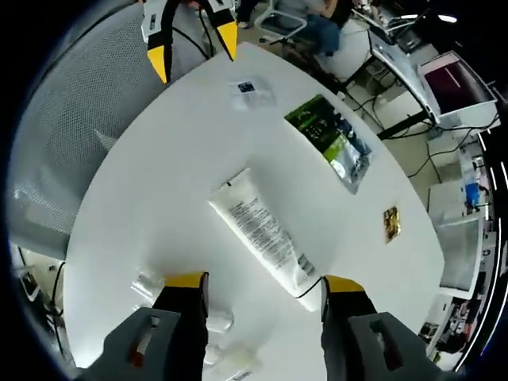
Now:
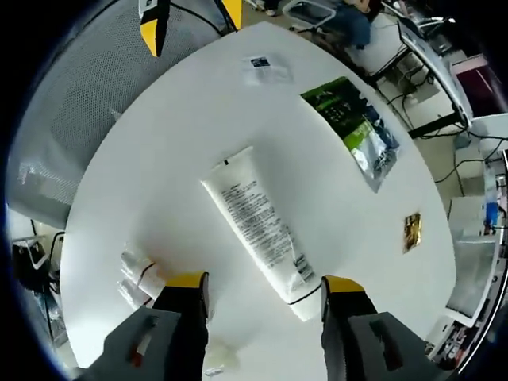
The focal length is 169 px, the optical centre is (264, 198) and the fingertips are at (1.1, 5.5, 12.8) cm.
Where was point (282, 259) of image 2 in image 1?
[287, 260]
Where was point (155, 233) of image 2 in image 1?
[167, 255]
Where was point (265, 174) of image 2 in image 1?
[263, 191]
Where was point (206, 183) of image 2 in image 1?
[214, 203]
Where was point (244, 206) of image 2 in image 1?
[250, 220]
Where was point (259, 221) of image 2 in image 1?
[264, 231]
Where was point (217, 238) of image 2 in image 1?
[227, 250]
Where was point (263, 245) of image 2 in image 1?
[271, 251]
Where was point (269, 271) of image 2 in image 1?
[277, 271]
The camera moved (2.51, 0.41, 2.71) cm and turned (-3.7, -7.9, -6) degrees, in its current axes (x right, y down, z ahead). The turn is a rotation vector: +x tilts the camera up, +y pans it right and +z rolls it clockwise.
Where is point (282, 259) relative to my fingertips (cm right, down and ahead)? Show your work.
Same point in image 1: (287, 260)
Lens distortion: small
Corrected for the turn = (287, 260) rotated by (3.7, 7.9, 6) degrees = (304, 253)
Parallax in x = 304 − 282 = 22 px
Pixels from centre = 304 − 264 = 40 px
Depth = (focal length × move right − pixels from centre × move ahead) / parallax = (169 × 2.51 − 40 × 2.71) / 22 = (424.19 − 108.4) / 22 = 315.79 / 22 = 14.4 cm
Right of the camera ≈ 1.7 cm
Down from the camera ≈ 5.5 cm
From the fingertips = (right, down, depth) − fingertips = (1.7, 5.5, 14.4) − (1.1, 5.5, 12.8) = (0.6, 0.0, 1.6) cm
If I closed now, would that point be between the fingertips? no
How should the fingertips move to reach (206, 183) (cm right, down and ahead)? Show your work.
Same point in image 1: (214, 203)
Lens distortion: small
Corrected for the turn = (214, 203) rotated by (3.7, 7.9, 6) degrees = (239, 188)
Parallax in x = 239 − 206 = 33 px
Pixels from centre = 239 − 264 = -25 px
Depth = (focal length × move right − pixels from centre × move ahead) / parallax = (169 × 2.51 − (-25) × 2.71) / 33 = (424.19 − (-67.75)) / 33 = 491.94 / 33 = 14.9 cm
Right of the camera ≈ -5.3 cm
Down from the camera ≈ -1.4 cm
From the fingertips = (right, down, depth) − fingertips = (-5.3, -1.4, 14.9) − (1.1, 5.5, 12.8) = (-6.4, -6.9, 2.1) cm
If I closed now, would that point be between the fingertips? no
